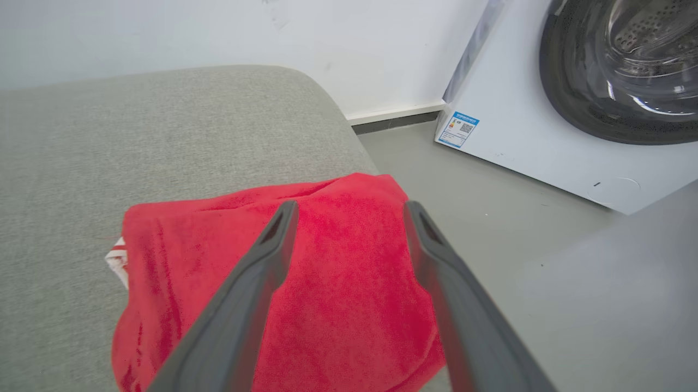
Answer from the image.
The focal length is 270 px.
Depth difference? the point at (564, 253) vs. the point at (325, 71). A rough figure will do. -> around 4 inches
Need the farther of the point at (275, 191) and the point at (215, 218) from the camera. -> the point at (275, 191)
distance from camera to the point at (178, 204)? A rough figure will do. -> around 7 inches
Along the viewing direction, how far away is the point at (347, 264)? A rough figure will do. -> around 7 inches
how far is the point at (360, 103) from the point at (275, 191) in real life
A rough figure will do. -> around 22 inches
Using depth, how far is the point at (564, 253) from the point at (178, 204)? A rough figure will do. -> around 35 inches
